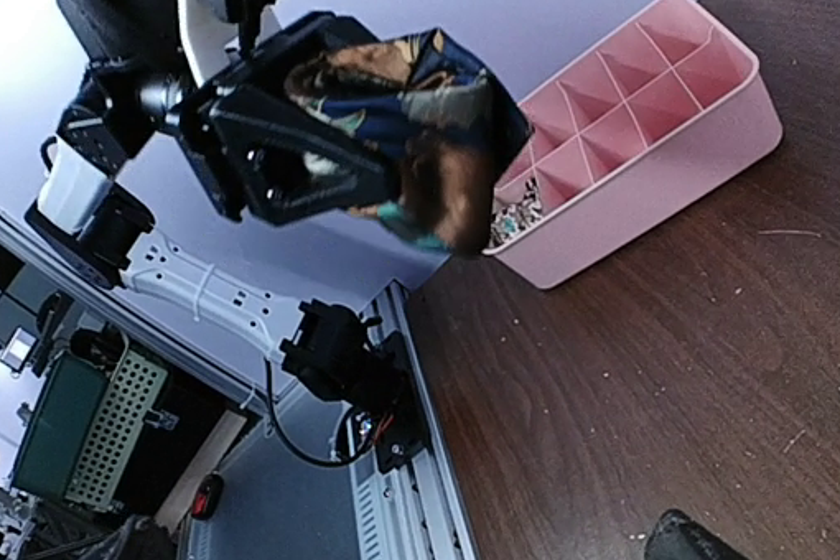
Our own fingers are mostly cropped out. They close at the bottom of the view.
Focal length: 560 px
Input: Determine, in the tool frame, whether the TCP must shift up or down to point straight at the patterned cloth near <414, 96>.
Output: up
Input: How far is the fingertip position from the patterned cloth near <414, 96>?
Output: about 5.8 inches
